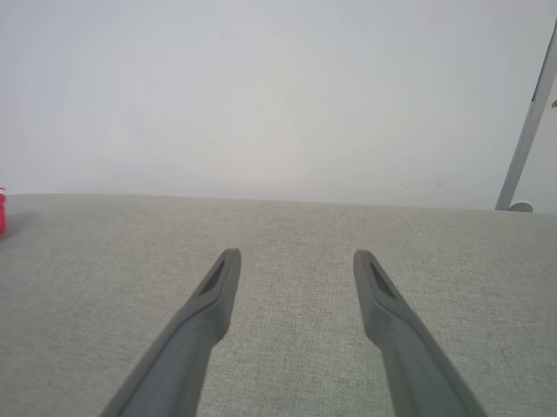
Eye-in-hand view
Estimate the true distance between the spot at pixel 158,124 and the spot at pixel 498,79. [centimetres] 54.9 cm.
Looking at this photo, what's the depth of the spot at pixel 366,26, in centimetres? 37.9 cm.
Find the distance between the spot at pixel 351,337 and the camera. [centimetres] 18.6 cm.
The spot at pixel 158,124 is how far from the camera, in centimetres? 52.9 cm.
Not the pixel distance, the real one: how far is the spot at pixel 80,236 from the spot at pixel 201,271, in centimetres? 18.0 cm.
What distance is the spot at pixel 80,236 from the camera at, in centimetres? 33.7 cm.
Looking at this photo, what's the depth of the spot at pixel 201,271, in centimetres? 25.7 cm.
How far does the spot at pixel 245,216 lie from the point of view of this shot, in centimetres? 33.9 cm.
